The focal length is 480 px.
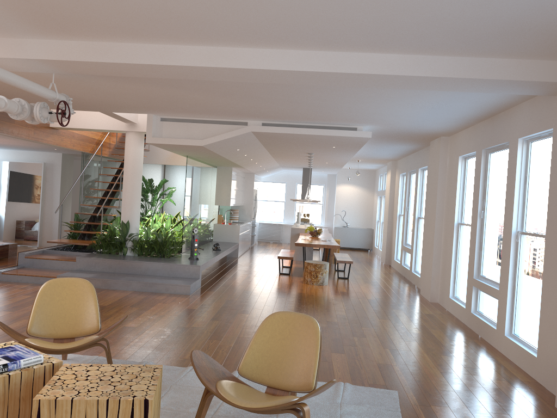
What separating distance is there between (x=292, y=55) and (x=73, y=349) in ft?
9.61

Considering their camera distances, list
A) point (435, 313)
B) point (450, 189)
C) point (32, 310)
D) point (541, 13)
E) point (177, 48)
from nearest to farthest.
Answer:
point (541, 13) < point (32, 310) < point (177, 48) < point (435, 313) < point (450, 189)

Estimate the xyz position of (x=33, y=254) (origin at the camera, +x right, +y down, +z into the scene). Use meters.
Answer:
(-4.22, 0.78, 8.31)

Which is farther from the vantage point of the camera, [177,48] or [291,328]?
[177,48]

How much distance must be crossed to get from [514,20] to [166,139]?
5.31 meters

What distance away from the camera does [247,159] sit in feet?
34.8

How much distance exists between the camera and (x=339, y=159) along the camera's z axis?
10963 mm

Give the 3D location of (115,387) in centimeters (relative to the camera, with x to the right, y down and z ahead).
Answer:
(-83, 91, 246)

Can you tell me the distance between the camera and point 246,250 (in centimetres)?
1392

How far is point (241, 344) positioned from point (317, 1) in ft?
11.1

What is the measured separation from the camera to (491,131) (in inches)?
234

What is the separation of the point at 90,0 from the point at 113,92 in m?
2.73

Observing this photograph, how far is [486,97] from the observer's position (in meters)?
4.97

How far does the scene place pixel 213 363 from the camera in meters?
3.13

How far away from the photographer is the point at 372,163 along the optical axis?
1349 centimetres

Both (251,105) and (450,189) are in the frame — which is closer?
(251,105)

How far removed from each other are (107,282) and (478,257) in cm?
535

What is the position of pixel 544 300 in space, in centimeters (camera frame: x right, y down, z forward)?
(242, 83, 439)

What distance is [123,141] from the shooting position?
475 inches

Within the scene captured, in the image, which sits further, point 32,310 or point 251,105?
point 251,105

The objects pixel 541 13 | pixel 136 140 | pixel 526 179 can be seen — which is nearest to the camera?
pixel 541 13

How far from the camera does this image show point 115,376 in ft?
8.51

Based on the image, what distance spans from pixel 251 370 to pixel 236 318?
289cm
